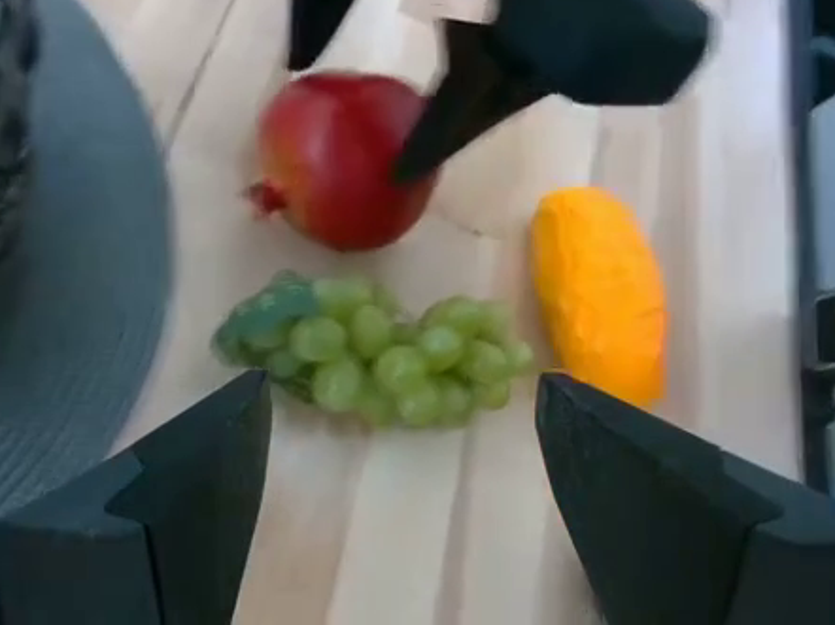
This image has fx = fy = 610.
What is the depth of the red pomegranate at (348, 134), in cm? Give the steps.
True span ≈ 7.4 cm
Edges: (338, 250), (355, 71)
Span in the image = sqrt((355 - 338)^2 + (250 - 71)^2) = 180 px
Distance = focal length * true span / span in the image = 610 * 7.4 / 180 = 25.1 cm
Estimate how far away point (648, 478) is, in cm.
7.3
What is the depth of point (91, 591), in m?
0.05
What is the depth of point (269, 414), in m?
0.10
